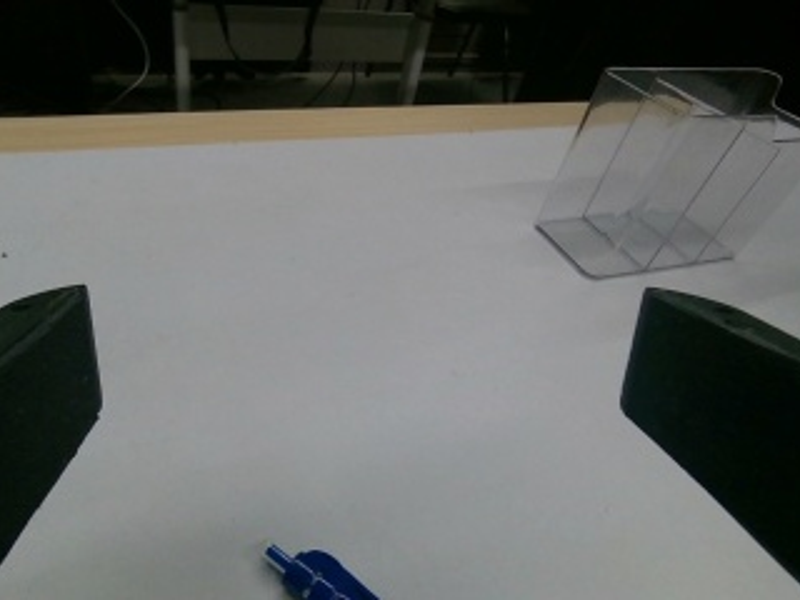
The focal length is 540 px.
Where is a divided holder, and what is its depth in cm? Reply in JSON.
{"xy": [688, 158], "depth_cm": 28.0}
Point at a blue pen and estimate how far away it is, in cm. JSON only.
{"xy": [311, 568], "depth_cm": 17.3}
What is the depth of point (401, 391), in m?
0.240
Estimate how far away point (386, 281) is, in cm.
29.5
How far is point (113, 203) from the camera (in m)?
0.316
